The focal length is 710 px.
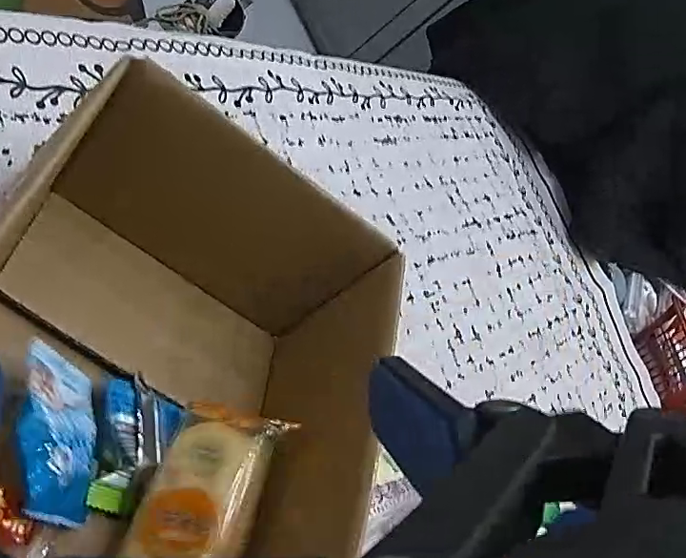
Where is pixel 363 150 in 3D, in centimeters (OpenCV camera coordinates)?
(1.7, -9.6, 53.0)

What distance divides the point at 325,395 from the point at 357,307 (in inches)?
1.68

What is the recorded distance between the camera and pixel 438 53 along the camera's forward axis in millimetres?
867

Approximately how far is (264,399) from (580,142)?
511mm

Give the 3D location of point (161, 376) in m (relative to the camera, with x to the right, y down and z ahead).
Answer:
(-0.080, 0.044, 0.308)

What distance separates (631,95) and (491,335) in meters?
0.305

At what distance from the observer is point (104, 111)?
11.08 inches

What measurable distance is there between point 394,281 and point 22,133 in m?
0.195

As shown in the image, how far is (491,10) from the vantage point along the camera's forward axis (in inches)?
32.64

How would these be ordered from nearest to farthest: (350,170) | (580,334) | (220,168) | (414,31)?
(220,168)
(350,170)
(580,334)
(414,31)

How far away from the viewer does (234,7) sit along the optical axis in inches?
44.03

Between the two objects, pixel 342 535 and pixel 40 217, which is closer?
pixel 342 535

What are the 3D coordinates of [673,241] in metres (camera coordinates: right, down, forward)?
(0.413, -0.034, 0.810)

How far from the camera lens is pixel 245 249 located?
32.7 centimetres

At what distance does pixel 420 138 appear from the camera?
597 millimetres

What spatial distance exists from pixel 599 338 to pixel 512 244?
151mm

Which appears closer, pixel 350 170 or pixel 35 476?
pixel 35 476

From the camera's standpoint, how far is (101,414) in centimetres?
27.2

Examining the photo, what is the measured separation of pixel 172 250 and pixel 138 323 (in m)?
0.041

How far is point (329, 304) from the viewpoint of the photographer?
0.340 m

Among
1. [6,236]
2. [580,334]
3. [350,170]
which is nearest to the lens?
[6,236]

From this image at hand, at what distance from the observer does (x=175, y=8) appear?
109.6cm
